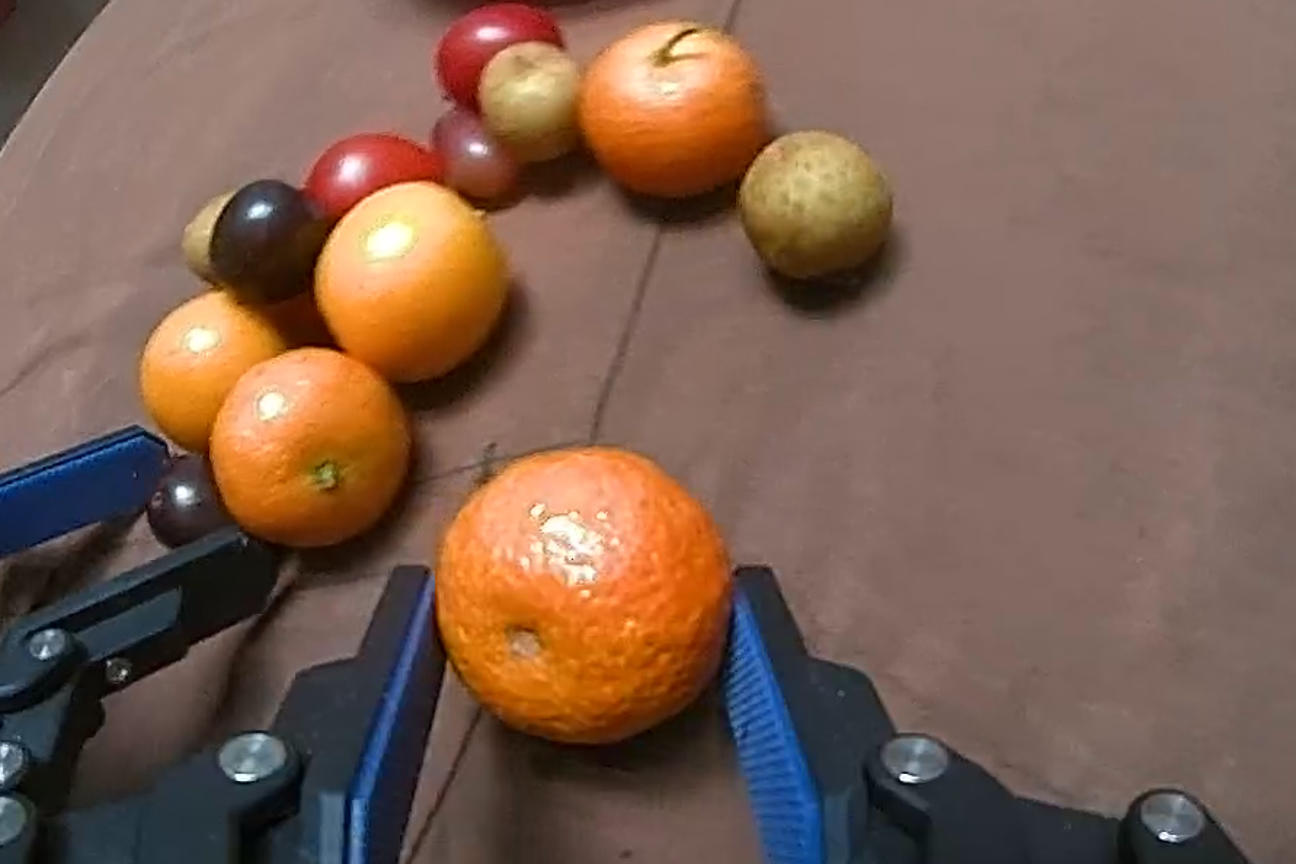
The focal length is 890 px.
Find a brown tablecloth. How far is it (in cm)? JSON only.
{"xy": [1231, 232], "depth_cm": 13.3}
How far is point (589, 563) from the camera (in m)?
0.102
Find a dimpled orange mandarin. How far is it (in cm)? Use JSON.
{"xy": [584, 595], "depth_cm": 10.1}
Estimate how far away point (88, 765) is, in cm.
16.4
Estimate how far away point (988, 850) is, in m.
0.061
